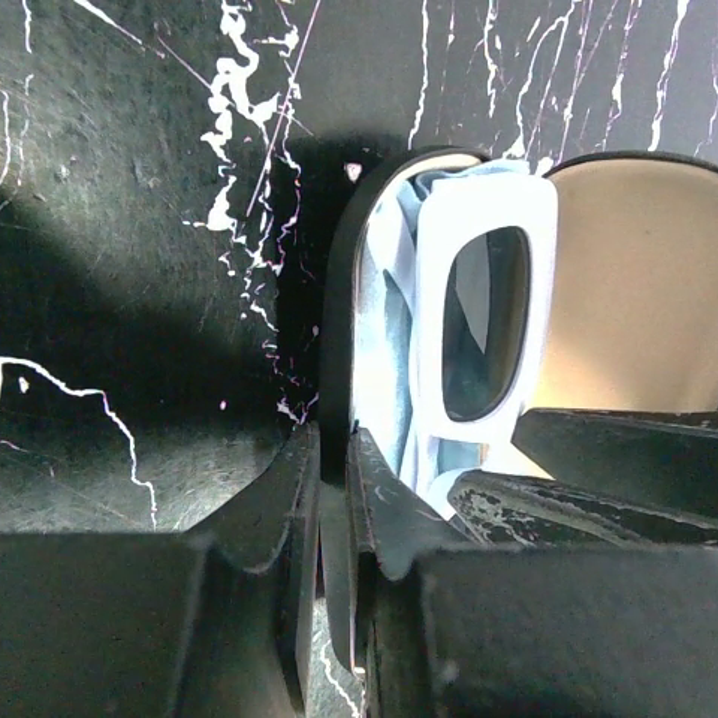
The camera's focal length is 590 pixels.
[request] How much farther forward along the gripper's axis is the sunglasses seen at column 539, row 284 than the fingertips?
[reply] ~2.5 cm
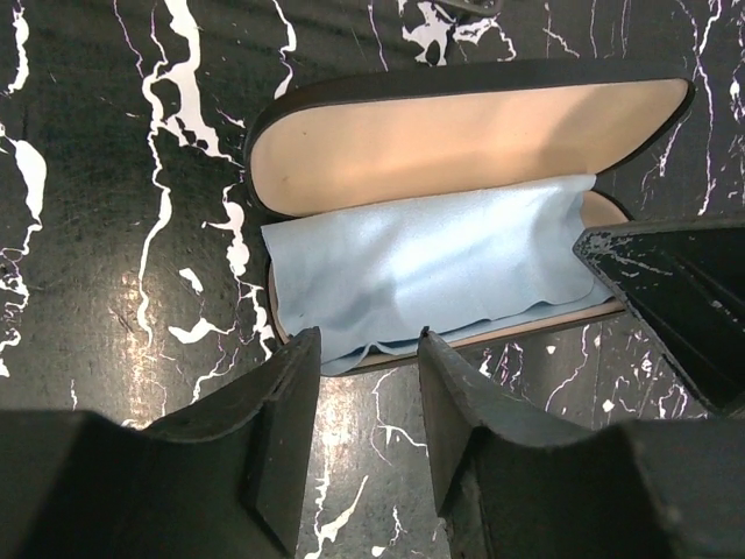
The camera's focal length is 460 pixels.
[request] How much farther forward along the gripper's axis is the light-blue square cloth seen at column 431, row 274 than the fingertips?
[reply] ~3.0 cm
